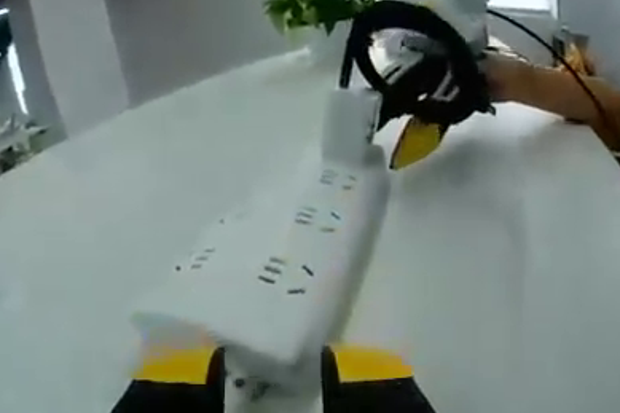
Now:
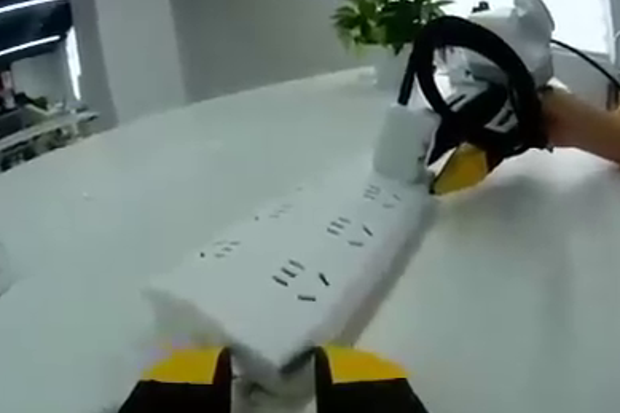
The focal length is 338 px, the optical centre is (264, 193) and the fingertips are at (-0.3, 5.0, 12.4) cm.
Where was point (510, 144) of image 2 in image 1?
[455, 112]
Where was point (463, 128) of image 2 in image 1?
[405, 102]
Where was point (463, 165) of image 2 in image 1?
[414, 137]
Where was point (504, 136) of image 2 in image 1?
[448, 105]
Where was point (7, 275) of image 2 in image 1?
out of view
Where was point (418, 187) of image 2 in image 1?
[369, 166]
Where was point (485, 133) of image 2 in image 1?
[430, 104]
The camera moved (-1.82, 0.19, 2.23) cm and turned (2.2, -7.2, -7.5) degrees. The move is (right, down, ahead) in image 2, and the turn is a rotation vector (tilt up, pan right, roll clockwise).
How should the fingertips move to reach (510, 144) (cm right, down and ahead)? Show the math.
Match in image 1: (455, 112)
Lens distortion: too large to triangulate
Depth by eye ~ 20.5 cm
Right of the camera ~ 18.7 cm
Down from the camera ~ -3.7 cm
From the fingertips = (right, down, depth) - fingertips = (18.7, -3.7, 20.5) - (-0.3, 5.0, 12.4) = (19.0, -8.7, 8.1) cm
Between the fingers? no
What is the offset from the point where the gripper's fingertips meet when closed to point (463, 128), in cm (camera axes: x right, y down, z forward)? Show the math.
Match in image 1: (405, 102)
Lens distortion: too large to triangulate
Depth by eye ~ 22.4 cm
Right of the camera ~ 15.2 cm
Down from the camera ~ -5.0 cm
From the fingertips = (right, down, depth) - fingertips = (15.2, -5.0, 22.4) - (-0.3, 5.0, 12.4) = (15.5, -10.0, 10.0) cm
Between the fingers? no
